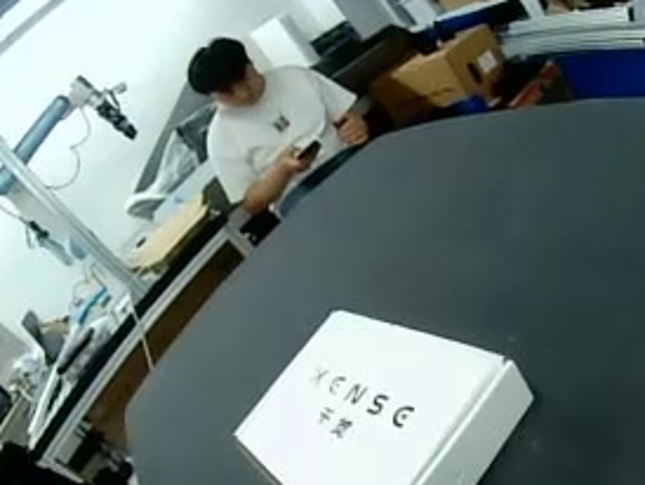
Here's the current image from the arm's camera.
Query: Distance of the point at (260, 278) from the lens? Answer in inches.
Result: about 30.7in
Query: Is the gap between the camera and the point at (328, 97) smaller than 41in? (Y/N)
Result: N
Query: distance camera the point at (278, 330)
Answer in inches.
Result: about 23.1in
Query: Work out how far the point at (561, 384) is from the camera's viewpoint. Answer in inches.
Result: about 10.7in
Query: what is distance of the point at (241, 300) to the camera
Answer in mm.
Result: about 755mm
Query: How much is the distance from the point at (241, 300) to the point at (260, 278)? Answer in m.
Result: about 0.047m
